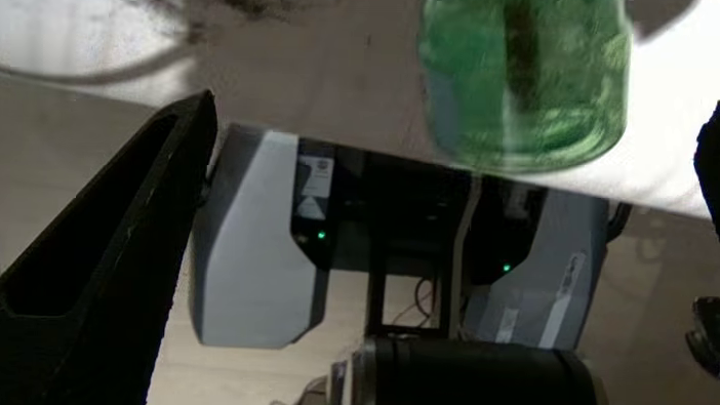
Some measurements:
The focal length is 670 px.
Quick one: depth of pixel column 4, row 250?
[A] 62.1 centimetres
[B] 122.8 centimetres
[B]
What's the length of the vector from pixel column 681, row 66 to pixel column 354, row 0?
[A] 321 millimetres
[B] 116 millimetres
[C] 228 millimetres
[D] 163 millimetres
[B]
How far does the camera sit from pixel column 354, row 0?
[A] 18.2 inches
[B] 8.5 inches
[B]
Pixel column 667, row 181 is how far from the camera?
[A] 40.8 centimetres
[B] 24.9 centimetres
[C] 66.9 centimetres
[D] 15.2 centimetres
[B]
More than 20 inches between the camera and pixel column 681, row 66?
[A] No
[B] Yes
[A]
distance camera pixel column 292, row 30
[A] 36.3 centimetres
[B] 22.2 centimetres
[B]
